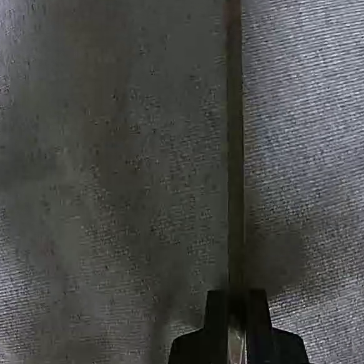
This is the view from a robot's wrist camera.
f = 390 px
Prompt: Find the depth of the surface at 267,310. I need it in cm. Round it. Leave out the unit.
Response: 10

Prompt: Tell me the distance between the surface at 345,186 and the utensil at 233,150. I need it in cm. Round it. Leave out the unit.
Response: 4

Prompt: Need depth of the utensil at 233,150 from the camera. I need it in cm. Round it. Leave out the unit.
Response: 12

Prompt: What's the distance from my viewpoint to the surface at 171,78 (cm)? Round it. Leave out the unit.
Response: 12

